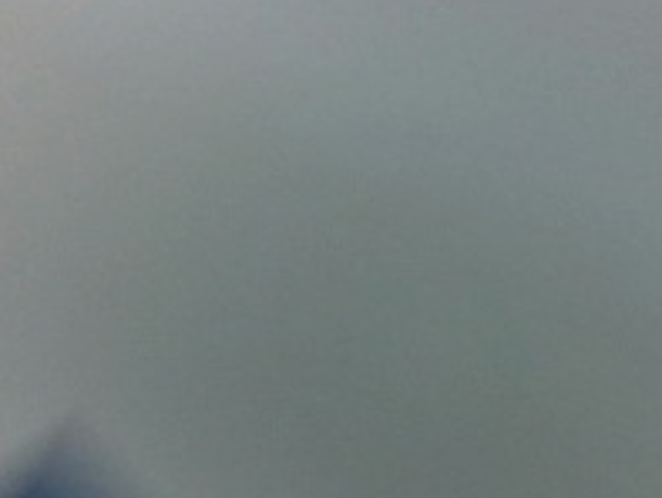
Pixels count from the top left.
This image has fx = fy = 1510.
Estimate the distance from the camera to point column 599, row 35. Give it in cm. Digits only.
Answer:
65.9
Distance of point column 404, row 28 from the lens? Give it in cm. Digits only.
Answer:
72.3
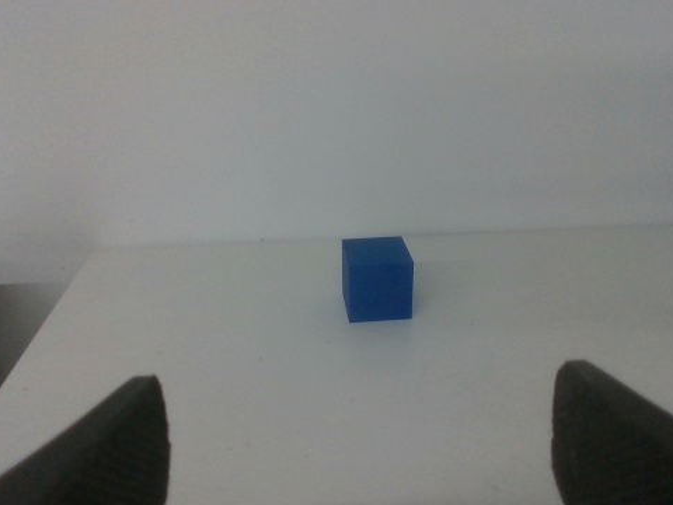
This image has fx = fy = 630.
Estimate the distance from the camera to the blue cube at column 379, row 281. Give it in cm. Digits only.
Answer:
48.8
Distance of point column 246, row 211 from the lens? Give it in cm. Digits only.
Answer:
64.9
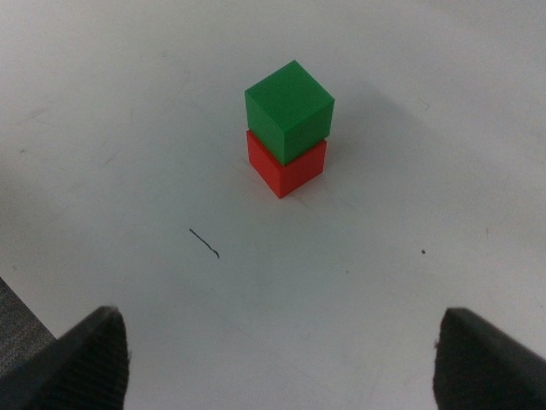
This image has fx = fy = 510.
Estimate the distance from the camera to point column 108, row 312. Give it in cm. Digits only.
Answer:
10.8
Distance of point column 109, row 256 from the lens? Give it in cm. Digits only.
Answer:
43.9
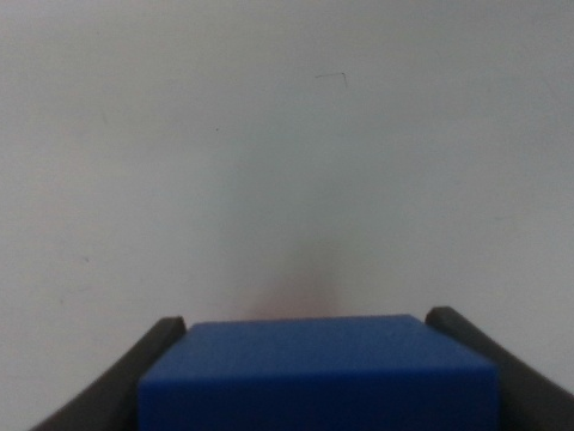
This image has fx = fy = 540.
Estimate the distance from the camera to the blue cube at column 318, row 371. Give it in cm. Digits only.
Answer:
9.2
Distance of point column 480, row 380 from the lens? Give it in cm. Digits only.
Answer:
8.8
